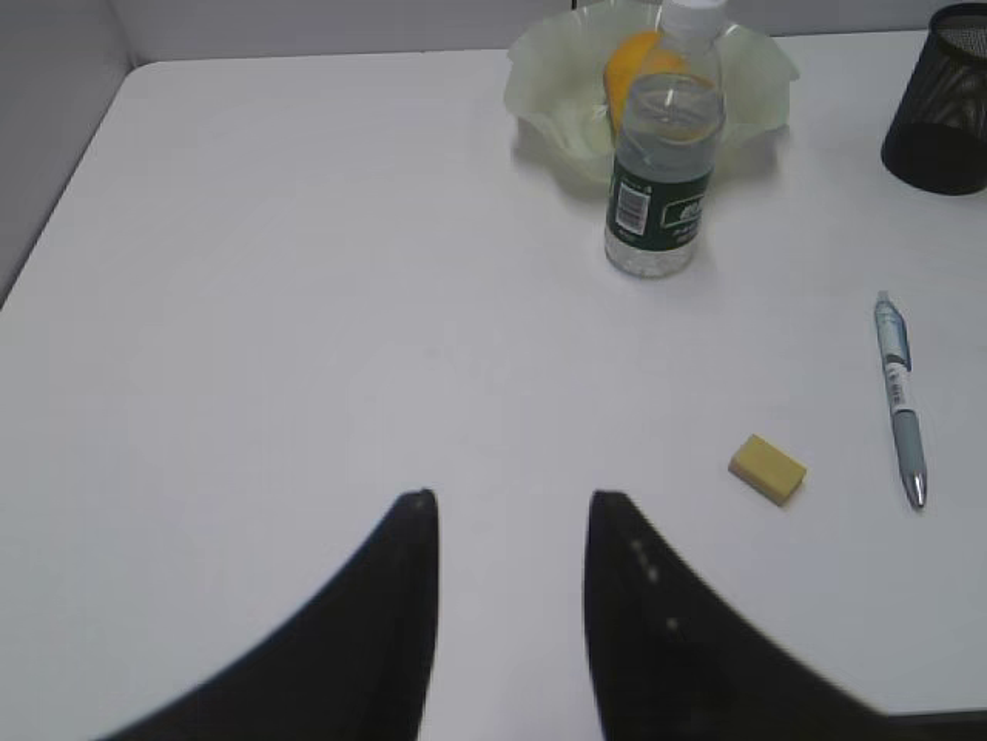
Prompt: Suppose the image is cut in two down the middle and only the right piece is saved. Is the eraser in the saved piece?
Response: Yes

Prompt: If the eraser were pushed a little toward the left edge of the frame, would it get farther from the centre?
Response: No

Prompt: If the image were displayed upside down on a monitor, which of the eraser or the bottle @ <665, 170> would a viewer see further down the screen?
Response: The bottle

Prompt: Sweeping your gaze up the frame from its lower edge, which would you notice first, the eraser or the bottle @ <665, 170>?
Response: The eraser

